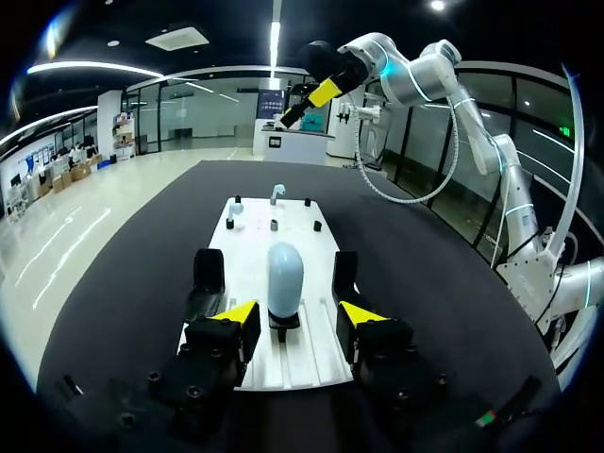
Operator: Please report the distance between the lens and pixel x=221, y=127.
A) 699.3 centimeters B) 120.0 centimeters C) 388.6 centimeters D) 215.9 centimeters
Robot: C)
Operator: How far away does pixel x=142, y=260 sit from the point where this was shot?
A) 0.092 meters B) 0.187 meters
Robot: B)
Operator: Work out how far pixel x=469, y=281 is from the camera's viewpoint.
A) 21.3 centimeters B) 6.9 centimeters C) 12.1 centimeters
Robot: A)
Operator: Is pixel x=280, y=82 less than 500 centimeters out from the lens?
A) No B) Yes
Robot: B)
